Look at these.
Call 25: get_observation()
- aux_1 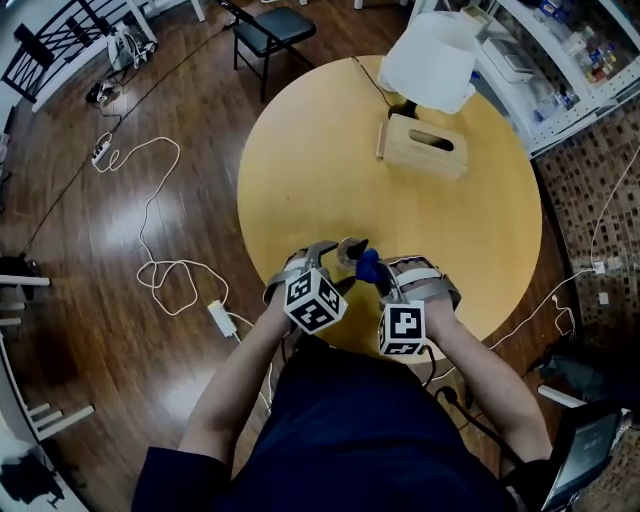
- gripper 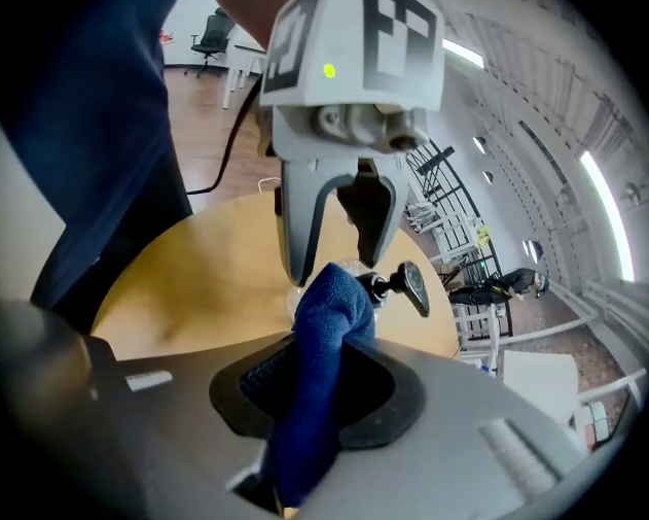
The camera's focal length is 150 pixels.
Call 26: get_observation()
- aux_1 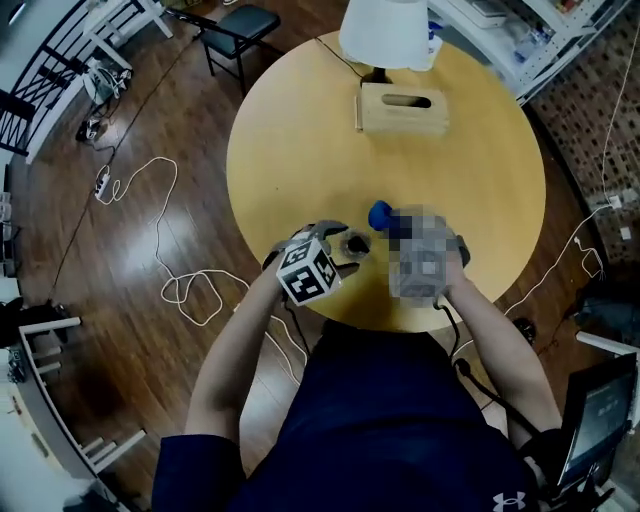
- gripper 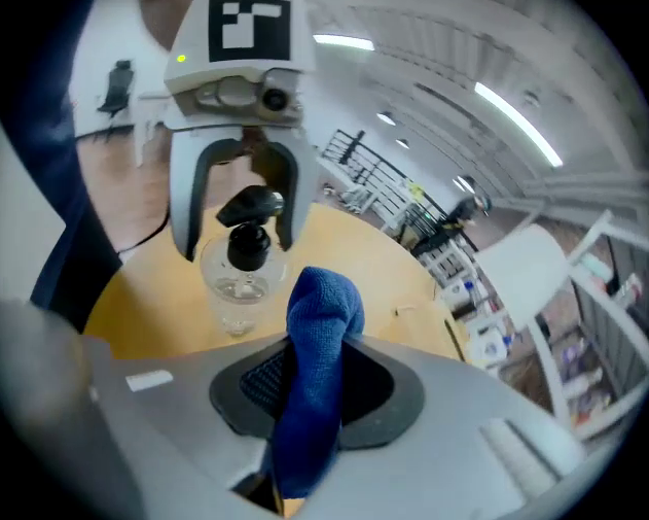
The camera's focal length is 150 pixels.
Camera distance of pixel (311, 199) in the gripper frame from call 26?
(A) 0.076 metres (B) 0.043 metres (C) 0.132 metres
C
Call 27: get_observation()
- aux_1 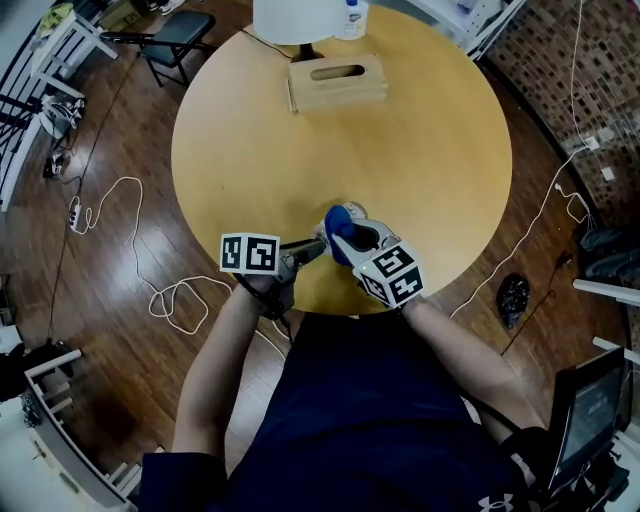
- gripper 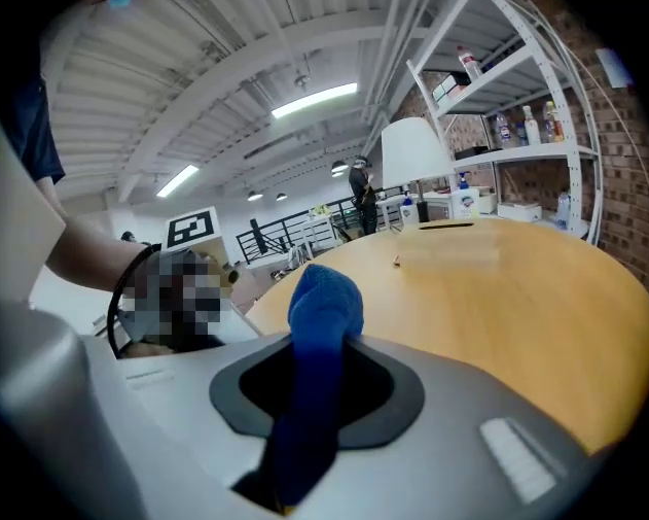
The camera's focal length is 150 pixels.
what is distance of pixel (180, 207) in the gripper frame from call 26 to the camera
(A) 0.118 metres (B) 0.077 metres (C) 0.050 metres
B
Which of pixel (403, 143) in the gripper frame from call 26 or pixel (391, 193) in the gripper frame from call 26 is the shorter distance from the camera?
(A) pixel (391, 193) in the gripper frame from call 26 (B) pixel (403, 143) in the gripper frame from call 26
A
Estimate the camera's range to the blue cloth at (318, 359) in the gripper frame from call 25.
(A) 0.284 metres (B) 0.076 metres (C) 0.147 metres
B
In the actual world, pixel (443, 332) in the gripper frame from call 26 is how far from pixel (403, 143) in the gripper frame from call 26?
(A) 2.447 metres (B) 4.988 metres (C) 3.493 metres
B
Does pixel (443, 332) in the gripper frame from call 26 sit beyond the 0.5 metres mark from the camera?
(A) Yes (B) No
B
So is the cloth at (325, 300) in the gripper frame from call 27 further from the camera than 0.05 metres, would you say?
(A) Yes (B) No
A
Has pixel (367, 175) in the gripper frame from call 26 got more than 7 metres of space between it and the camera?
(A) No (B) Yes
A
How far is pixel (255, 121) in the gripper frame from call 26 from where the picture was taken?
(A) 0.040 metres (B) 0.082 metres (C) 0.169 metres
B
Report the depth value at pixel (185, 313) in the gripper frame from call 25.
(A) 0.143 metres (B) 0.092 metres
A
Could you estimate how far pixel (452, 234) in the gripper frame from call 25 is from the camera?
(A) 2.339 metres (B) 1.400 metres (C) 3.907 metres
A
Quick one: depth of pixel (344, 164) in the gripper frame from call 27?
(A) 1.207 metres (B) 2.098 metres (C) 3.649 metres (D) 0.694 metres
C
